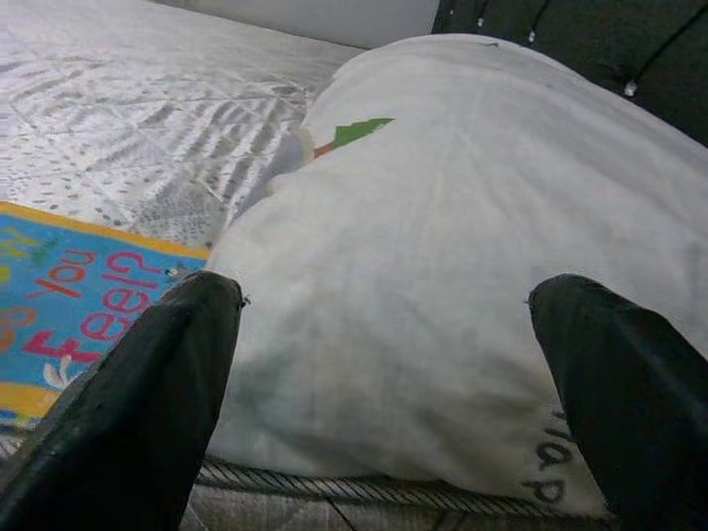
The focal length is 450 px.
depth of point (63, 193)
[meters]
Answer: 0.404
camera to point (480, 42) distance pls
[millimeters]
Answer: 477
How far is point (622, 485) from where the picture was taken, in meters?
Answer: 0.074
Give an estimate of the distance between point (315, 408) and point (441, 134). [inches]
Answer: 6.3
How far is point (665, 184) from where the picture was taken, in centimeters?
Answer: 21.9
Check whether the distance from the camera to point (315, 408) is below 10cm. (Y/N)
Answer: N
